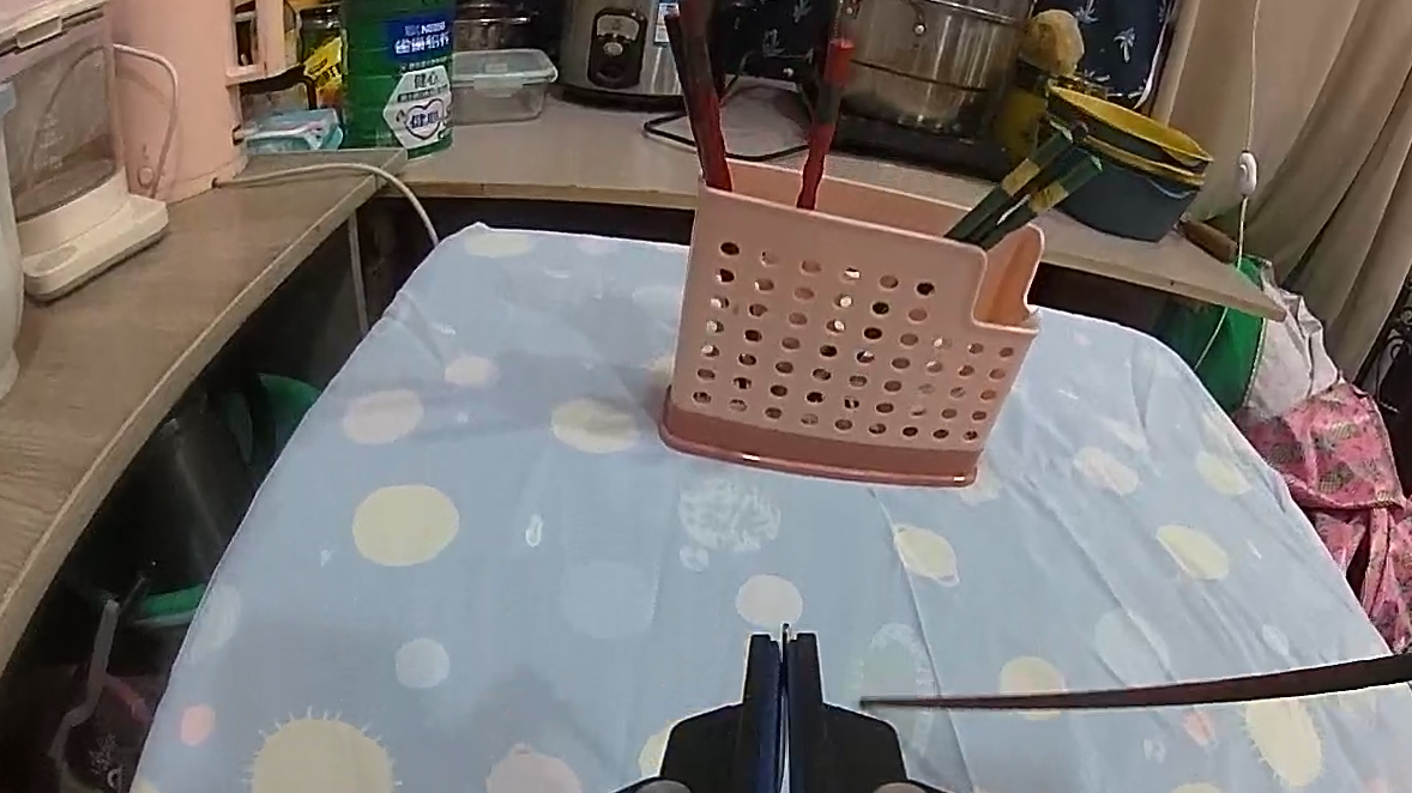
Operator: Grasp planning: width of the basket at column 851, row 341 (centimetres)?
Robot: Roughly 17.8 cm.
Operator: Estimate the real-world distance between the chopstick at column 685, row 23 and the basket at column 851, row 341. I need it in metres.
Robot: That's roughly 0.171 m.
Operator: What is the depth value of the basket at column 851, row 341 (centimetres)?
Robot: I'd say 35.8 cm.
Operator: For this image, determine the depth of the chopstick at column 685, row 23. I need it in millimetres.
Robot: I'd say 249 mm.
